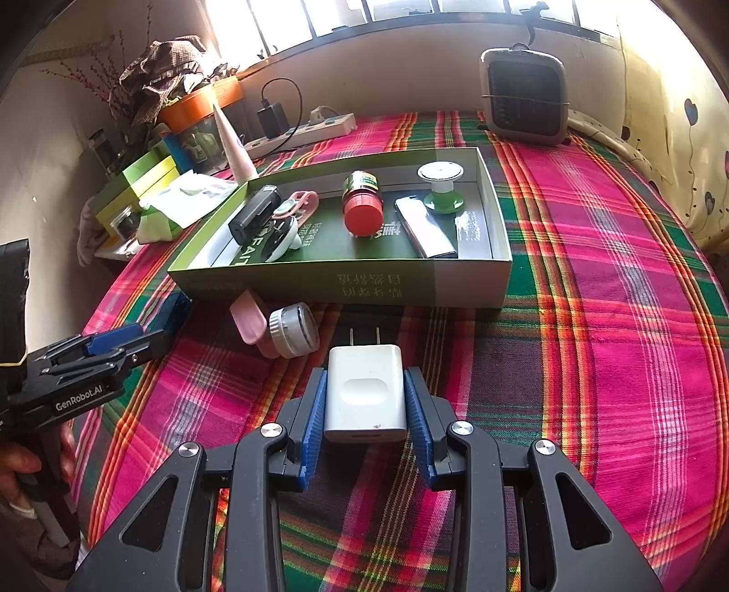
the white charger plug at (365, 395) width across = 30 millimeters
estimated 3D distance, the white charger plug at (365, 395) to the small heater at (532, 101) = 376 millimeters
